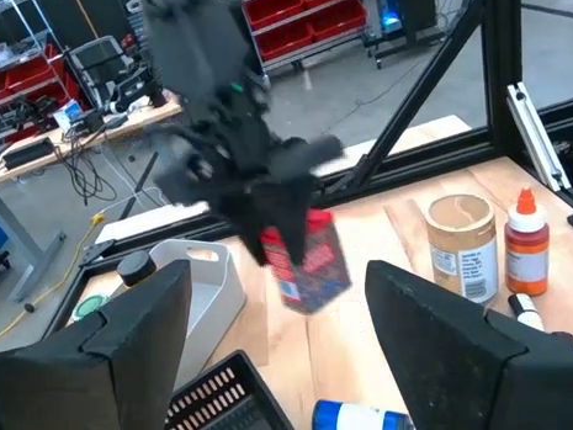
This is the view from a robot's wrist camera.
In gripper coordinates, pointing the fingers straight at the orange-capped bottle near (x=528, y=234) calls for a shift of 24.6 cm to the right and 8.7 cm down.
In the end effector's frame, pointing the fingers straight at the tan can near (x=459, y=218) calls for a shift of 19.0 cm to the right and 7.8 cm down.
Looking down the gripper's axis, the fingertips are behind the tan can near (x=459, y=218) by 25.3 cm.
